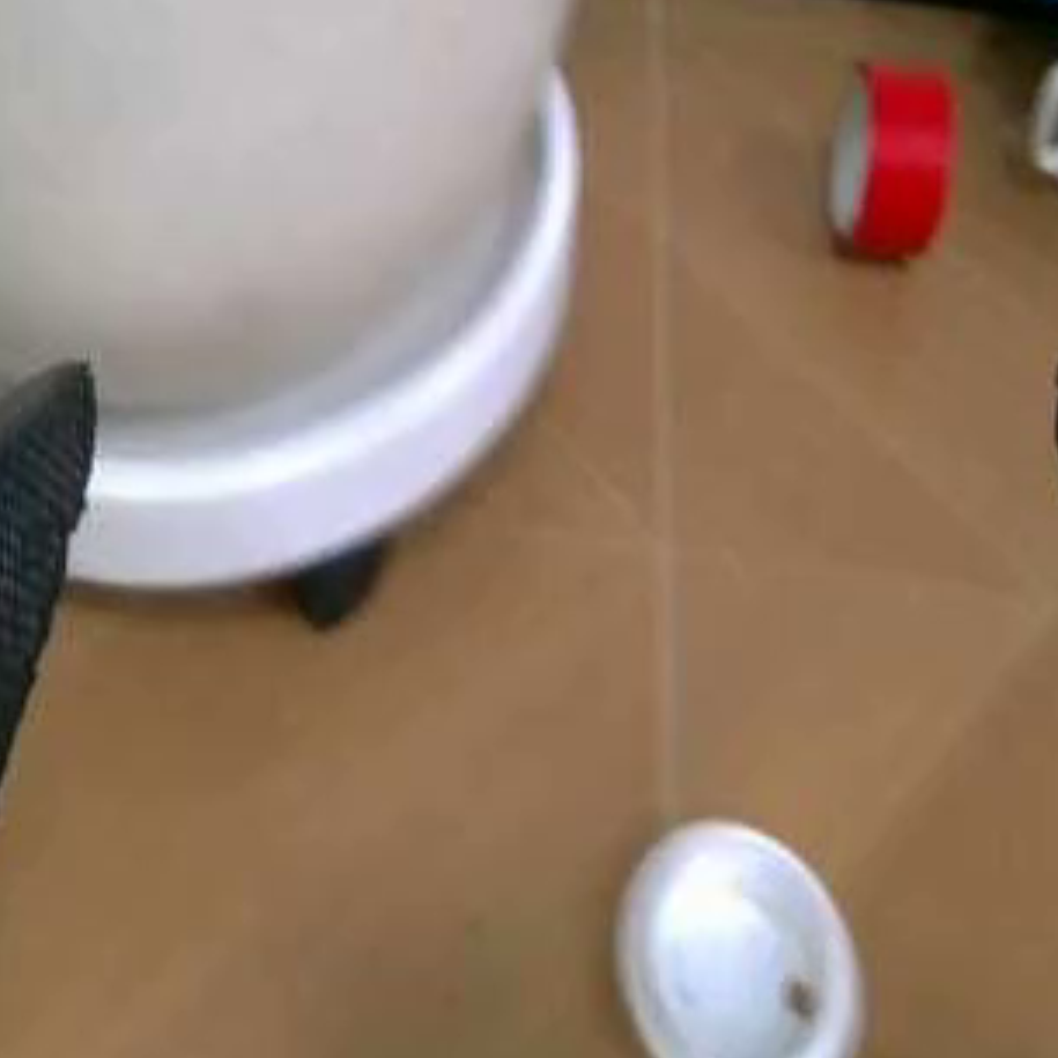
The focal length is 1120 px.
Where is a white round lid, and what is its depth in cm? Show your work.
Pixel: (737, 966)
Edge pixels: (619, 973), (858, 973)
Apparent span = 858 − 619 = 239 px
Physical span ≈ 9.7 cm
Depth = focal length × physical span ÷ apparent span = 1120 × 9.7 ÷ 239 = 45.5 cm
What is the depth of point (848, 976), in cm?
45.4
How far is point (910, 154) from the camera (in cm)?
64.8
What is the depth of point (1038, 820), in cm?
50.5
